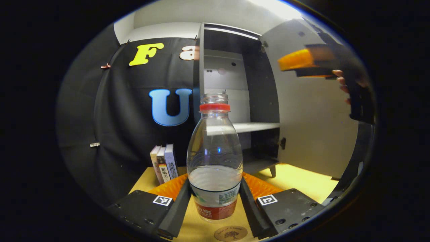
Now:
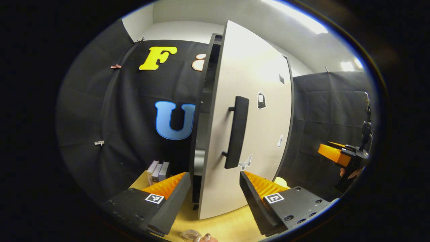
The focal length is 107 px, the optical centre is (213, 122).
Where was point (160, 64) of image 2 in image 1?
[149, 58]
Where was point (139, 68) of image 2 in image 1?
[130, 64]
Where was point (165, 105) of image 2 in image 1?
[159, 92]
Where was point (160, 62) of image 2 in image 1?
[149, 57]
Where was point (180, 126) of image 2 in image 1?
[177, 111]
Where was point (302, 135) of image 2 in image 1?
hidden
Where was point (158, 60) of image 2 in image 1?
[147, 55]
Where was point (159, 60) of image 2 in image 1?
[148, 55]
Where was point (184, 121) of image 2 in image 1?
[180, 105]
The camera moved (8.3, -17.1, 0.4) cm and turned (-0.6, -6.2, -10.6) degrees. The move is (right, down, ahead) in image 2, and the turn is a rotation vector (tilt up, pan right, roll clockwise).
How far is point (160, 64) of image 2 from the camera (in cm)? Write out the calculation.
Same point in image 1: (149, 58)
Lens distortion: too large to triangulate
Depth by eye ≈ 68.3 cm
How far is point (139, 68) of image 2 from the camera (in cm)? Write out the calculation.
Same point in image 1: (130, 64)
Lens distortion: too large to triangulate
Depth by eye ≈ 63.1 cm
